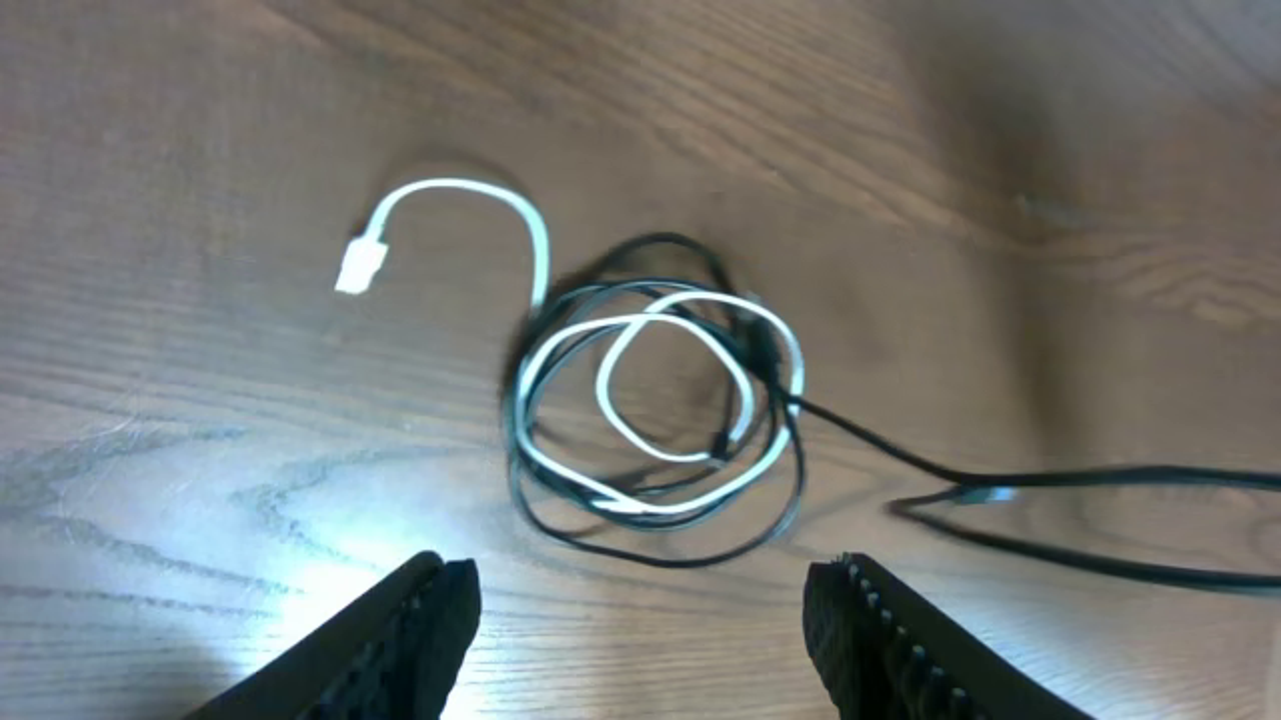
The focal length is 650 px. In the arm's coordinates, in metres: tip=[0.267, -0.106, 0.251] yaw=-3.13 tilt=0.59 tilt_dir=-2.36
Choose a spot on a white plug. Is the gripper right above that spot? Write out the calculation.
White plug: pixel (367, 251)
Spot straight below the gripper: (418, 396)
Offset right in the image ~ -0.023 m
Offset up in the image ~ 0.072 m
Image right, in the arm's axes = (cos(yaw), sin(yaw)) = (cos(-3.13), sin(-3.13)) = (-1.000, -0.012)
Image up, in the arm's axes = (-sin(yaw), cos(yaw)) = (0.012, -1.000)
Move = offset right * image right + offset up * image up = -0.023 * (-1.000, -0.012) + 0.072 * (0.012, -1.000) = (0.024, -0.072) m
New position = tip + move = (0.267, -0.106) + (0.024, -0.072) = (0.291, -0.178) m
Length of the move = sqrt(0.024**2 + (-0.072)**2) = 0.076 m
Lined up (within 0.02 m)? 0.076 >= 0.02, so no
